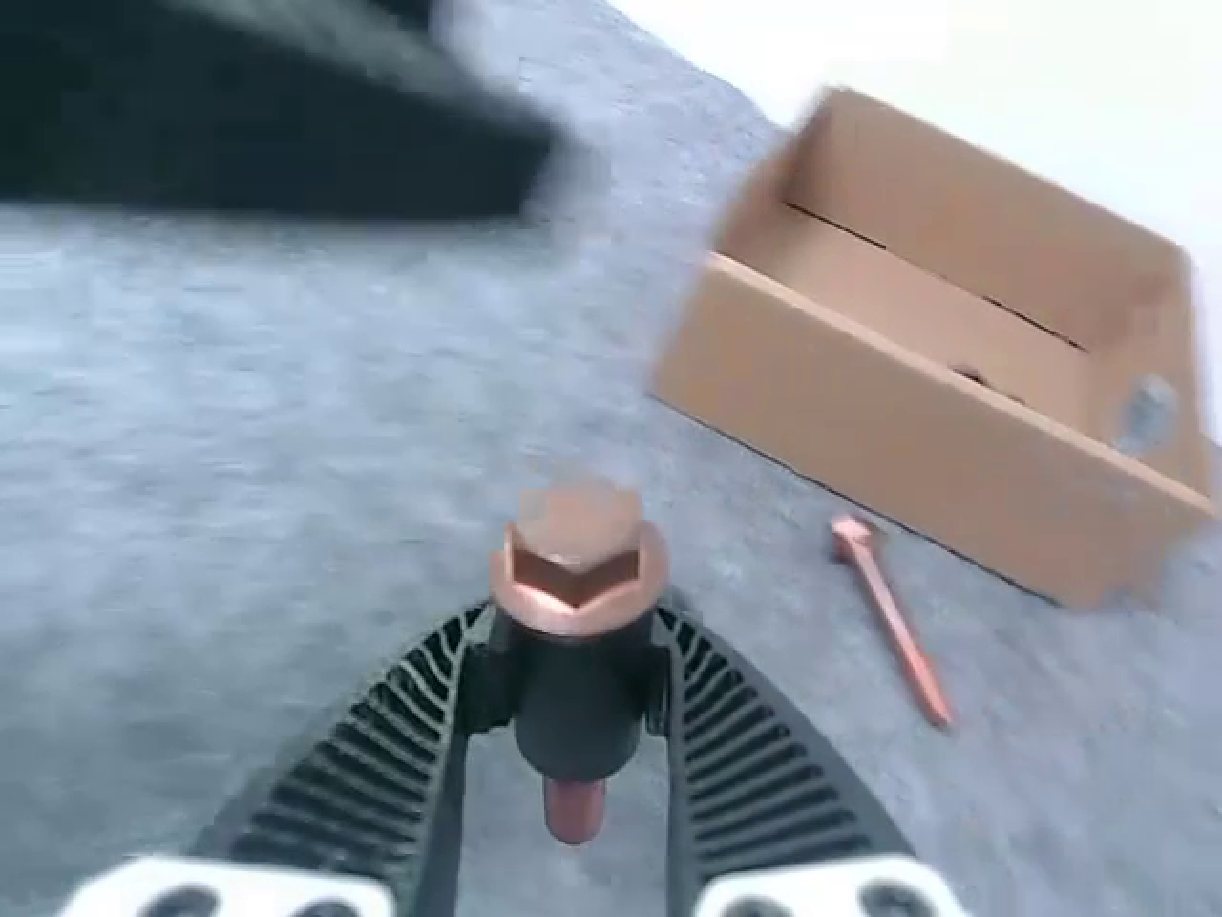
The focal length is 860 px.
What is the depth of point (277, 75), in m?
0.068
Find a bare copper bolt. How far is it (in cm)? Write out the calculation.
Position in the image: (854, 535)
Edge pixels: (844, 517), (933, 724)
Apparent span = √((933 − 844)² + (724 − 517)²) = 225 px
Physical span ≈ 7.3 cm
Depth = focal length × physical span / apparent span = 860 × 7.3 / 225 = 27.9 cm
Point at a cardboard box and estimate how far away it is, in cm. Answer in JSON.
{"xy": [919, 323], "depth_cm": 41.8}
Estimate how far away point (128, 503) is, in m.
0.247
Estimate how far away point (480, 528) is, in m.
0.275
